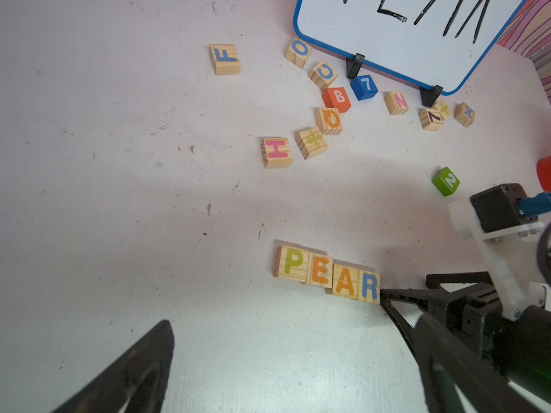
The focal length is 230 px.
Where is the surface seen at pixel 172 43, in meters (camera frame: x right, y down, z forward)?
(-0.120, -0.177, 0.270)

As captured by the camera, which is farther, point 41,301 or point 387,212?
point 387,212

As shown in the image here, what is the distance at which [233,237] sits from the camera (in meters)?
0.231

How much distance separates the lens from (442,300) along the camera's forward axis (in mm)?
183

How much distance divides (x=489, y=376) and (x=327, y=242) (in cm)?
20.0

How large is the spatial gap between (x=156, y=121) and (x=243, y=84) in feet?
0.364

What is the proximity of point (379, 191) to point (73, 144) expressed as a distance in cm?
33.3

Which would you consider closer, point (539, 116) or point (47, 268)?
point (47, 268)

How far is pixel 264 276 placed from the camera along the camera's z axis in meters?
0.230

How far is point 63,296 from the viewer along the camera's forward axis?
18.3cm

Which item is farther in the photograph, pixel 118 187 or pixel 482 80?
pixel 482 80

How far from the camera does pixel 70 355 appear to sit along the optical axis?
175 mm

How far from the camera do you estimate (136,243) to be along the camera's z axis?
20.6 cm

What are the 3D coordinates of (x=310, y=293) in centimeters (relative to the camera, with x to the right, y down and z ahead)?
(3.6, 8.4, 23.9)

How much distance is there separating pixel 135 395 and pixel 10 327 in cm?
16.4

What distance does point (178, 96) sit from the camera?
0.837 feet

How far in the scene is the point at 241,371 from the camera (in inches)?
7.97

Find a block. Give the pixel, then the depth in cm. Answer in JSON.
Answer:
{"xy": [346, 283], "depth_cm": 23.8}
